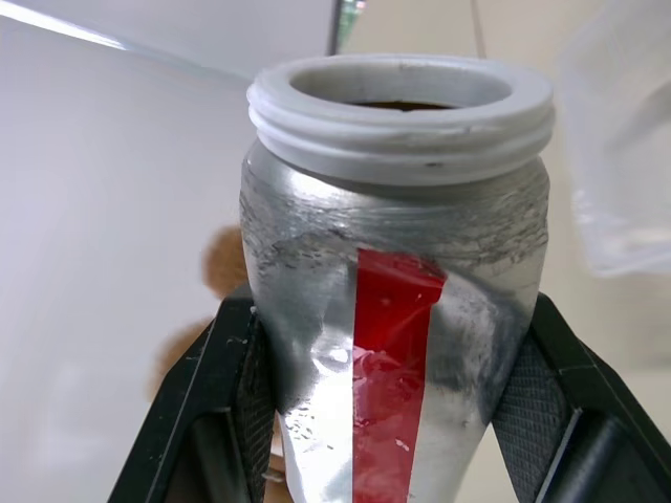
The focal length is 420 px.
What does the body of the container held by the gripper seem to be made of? It seems to be made of shiny silver metal or covered in metallic foil.
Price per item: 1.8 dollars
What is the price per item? The price per item is 1.8 dollars.
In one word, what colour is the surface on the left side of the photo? White
So how far away from us is the lidless jar at pixel (x=393, y=313) in this picture? A rough figure will do. ~58 mm
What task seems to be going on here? The gripper seems to be holding or picking up an open container.
How far is the spot at pixel (x=499, y=390) from me, looking through this camera? A rough figure will do. ~73 mm
what is distance between the spot at pixel (x=432, y=104) and the spot at pixel (x=393, y=171)
A rough figure will do. ~24 mm
